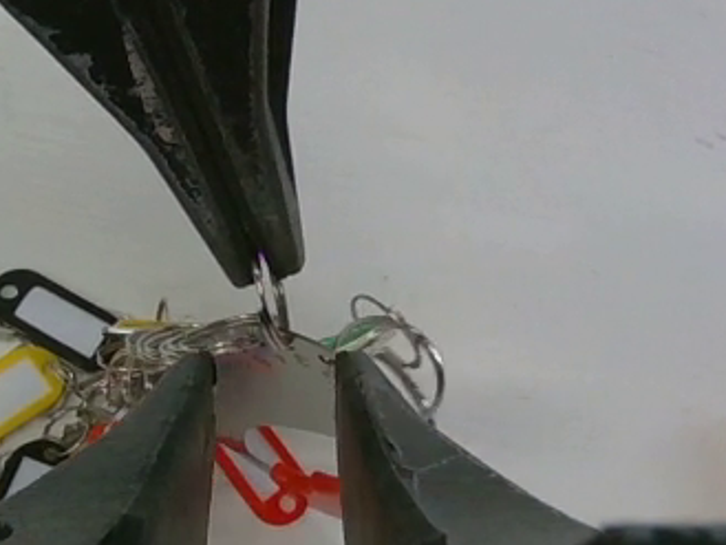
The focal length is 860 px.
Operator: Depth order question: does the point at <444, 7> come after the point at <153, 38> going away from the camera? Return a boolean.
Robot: True
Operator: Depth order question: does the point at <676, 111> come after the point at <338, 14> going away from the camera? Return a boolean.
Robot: True
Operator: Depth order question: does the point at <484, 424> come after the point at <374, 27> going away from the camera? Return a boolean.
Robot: False
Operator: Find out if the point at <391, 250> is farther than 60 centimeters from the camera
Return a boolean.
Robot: False
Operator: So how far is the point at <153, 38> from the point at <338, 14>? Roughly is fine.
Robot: 29 centimeters.
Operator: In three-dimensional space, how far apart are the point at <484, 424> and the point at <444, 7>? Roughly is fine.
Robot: 20 centimeters.
